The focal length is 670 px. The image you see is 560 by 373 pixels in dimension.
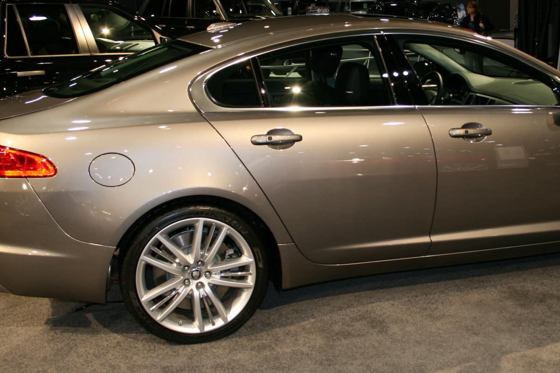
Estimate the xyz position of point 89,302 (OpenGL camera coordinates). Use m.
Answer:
(-0.89, -0.55, -3.25)

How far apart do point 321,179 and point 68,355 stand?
1.46 meters

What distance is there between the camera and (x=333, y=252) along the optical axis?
11.0 feet

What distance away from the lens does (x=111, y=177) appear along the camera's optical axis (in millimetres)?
3027

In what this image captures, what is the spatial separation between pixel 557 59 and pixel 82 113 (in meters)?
11.7

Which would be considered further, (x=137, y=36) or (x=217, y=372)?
(x=137, y=36)

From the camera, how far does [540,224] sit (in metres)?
3.59

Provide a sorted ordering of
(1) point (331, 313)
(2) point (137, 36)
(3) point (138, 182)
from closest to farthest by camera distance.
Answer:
(3) point (138, 182), (1) point (331, 313), (2) point (137, 36)

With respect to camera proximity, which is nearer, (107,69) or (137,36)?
(107,69)

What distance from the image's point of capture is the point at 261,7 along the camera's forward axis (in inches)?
523

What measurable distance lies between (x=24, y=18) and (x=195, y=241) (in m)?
3.97

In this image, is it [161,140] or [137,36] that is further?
[137,36]

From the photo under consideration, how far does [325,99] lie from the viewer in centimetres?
336

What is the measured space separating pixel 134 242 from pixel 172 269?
8.6 inches

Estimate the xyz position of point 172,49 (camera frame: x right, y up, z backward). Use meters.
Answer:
(-0.57, 0.73, -3.63)

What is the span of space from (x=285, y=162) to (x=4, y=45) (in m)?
3.90

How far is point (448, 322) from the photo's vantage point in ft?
11.1

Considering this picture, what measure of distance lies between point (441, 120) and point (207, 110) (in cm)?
119

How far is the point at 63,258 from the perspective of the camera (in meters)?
3.10

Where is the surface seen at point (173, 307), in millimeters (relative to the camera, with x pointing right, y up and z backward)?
(-499, -571, -3227)

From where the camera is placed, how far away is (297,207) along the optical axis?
3.23m

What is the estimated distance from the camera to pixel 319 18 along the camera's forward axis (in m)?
3.74

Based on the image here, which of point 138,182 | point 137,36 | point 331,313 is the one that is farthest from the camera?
point 137,36
